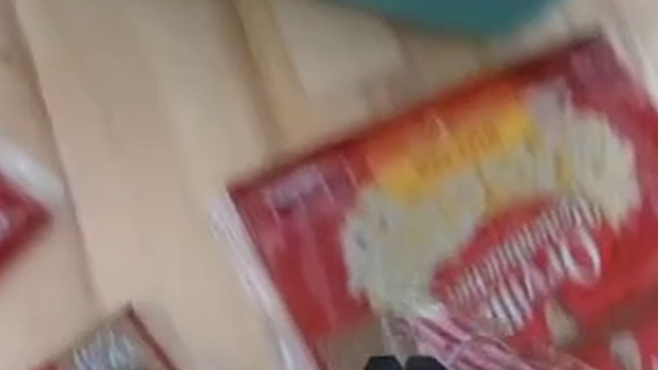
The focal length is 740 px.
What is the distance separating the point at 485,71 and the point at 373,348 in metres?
0.12

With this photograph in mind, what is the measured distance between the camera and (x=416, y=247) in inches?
10.44

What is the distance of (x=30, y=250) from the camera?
255mm

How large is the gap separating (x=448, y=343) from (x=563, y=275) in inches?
1.91

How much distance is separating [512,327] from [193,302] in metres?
0.11

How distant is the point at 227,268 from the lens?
0.851 ft

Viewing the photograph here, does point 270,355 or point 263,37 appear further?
point 263,37

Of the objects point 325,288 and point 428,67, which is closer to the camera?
point 325,288

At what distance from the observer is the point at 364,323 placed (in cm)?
25.1

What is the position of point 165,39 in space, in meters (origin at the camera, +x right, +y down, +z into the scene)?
(-0.062, -0.054, 0.288)

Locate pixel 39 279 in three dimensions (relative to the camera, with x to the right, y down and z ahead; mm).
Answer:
(-99, 33, 252)

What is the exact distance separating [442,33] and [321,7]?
4.9cm

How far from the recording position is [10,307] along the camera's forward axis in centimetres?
24.8

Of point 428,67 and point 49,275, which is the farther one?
point 428,67

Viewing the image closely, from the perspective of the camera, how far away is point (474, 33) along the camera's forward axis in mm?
293

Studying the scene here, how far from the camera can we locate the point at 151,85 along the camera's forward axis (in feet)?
0.92

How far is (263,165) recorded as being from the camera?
0.27 meters

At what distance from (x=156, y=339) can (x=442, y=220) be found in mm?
109

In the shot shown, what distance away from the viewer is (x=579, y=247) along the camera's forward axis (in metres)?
0.26

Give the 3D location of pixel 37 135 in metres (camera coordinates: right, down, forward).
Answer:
(-0.105, -0.017, 0.270)

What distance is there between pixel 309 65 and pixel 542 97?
9.0 cm
